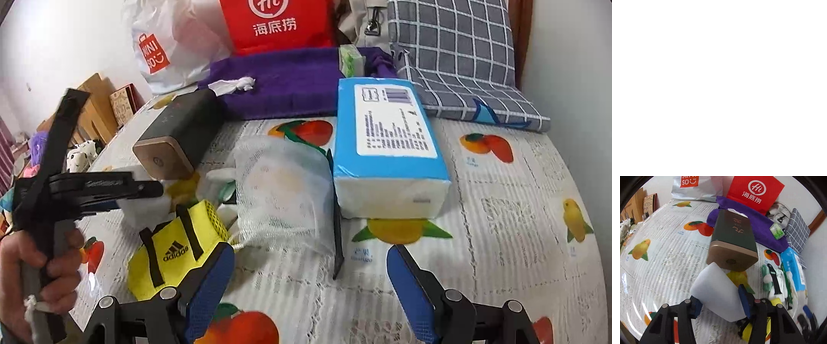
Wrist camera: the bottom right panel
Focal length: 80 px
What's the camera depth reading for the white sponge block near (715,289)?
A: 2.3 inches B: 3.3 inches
B: 3.3 inches
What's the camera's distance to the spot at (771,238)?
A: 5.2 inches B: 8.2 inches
B: 8.2 inches
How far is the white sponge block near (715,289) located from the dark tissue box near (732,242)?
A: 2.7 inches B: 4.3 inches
A: 2.7 inches
